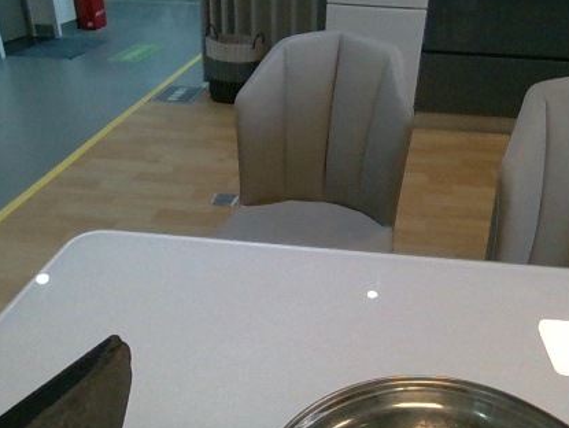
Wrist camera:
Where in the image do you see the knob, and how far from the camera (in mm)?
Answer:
I don't see any knob in this image.
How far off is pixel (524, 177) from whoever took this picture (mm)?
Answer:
1090 millimeters
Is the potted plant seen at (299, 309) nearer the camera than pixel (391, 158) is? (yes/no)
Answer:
I don't see any potted plant in this image.
